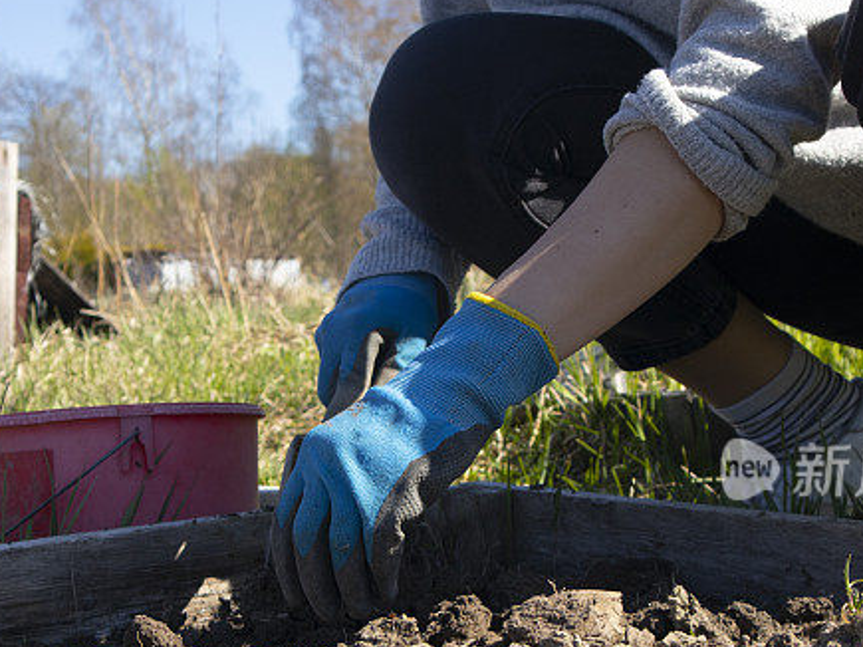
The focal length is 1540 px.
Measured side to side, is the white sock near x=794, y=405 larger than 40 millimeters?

yes

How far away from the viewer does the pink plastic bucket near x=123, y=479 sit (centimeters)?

~123.1 centimeters

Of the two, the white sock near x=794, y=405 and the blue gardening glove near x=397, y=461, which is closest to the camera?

the blue gardening glove

